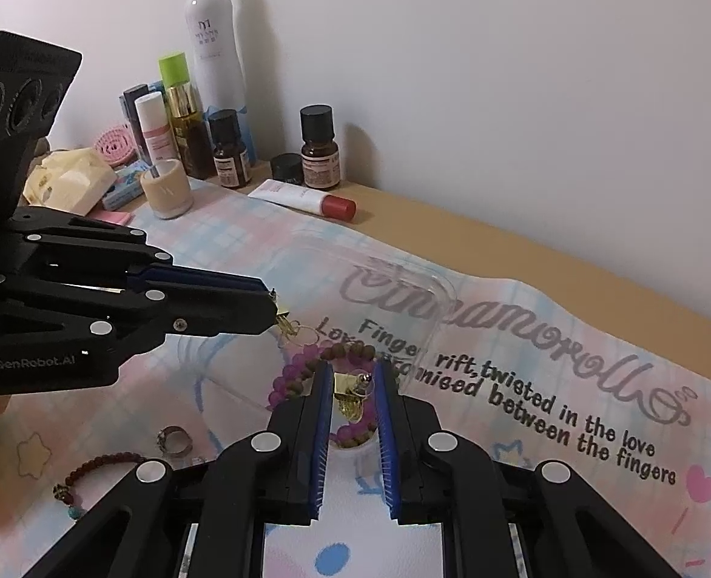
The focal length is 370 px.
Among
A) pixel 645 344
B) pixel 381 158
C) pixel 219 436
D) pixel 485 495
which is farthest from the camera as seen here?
pixel 381 158

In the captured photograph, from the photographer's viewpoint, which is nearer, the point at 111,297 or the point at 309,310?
the point at 111,297

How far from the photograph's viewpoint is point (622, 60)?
17.9 centimetres

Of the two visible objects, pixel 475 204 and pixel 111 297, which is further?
pixel 475 204

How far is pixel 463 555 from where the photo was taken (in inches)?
1.94

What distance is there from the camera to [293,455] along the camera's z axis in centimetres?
7.6

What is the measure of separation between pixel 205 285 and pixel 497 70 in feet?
0.860

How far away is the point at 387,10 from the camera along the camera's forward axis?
250 millimetres

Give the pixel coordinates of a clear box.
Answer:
[378,275]

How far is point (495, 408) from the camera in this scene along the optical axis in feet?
0.608

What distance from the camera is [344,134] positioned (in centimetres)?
36.0

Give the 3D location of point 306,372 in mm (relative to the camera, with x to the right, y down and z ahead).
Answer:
(-28, 48, 213)

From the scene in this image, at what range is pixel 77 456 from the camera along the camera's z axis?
0.168 m

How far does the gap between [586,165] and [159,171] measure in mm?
394

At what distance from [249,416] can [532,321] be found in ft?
0.600

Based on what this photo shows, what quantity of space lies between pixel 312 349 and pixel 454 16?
0.272 meters

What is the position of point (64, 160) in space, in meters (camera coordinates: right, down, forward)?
(-0.331, -0.145, 0.310)

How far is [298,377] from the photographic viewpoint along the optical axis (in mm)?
211
